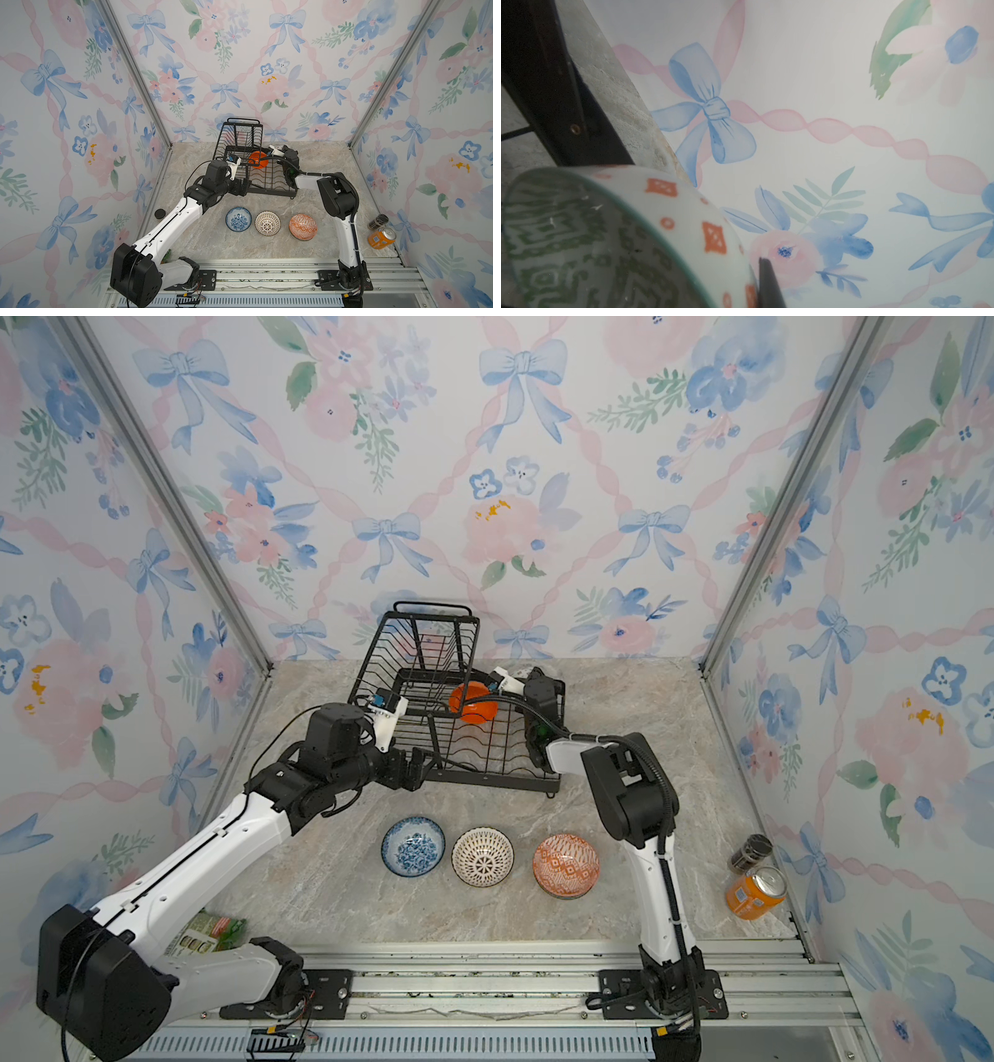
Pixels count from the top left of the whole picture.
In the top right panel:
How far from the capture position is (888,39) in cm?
20.3

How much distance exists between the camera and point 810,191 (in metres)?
0.296

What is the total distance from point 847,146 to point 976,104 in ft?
0.436

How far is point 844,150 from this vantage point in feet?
0.860

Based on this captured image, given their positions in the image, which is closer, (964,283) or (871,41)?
(871,41)

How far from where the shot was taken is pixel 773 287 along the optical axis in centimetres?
7.5

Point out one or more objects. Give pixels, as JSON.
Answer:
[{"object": "grey-green patterned bowl", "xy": [600, 249]}]

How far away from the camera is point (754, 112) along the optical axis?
25.1 centimetres

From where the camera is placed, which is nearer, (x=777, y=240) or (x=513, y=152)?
(x=513, y=152)

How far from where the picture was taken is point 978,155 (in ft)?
0.805

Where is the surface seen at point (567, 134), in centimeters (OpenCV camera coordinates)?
(-10.0, -1.0, 11.7)

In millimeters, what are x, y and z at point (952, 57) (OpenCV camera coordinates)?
(202, -89, 204)

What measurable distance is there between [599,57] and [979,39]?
0.366 m

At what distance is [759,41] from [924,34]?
6.23 inches

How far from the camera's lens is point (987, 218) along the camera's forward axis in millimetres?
284

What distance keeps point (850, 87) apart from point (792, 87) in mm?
62

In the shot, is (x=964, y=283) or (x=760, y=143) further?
(x=964, y=283)

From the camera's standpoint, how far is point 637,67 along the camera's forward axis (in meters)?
0.238
